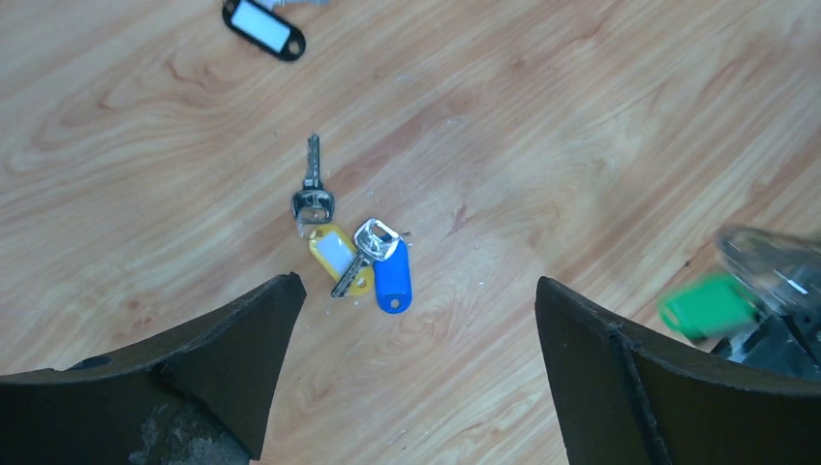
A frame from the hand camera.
If a wiper moved leftward across the whole photo, which would it pass later, the blue-tagged key at <391, 276> or the black-tagged key at <263, 25>? the black-tagged key
A tool is carried from the black-tagged key at <263, 25> straight over to the blue-tagged key at <391, 276>. Does it head left or right in the picture? right
If rows were numbered upward starting from the bottom edge, which of the yellow-tagged key at <332, 250> or the black-tagged key at <263, 25> would be in a higher-numbered row? the black-tagged key
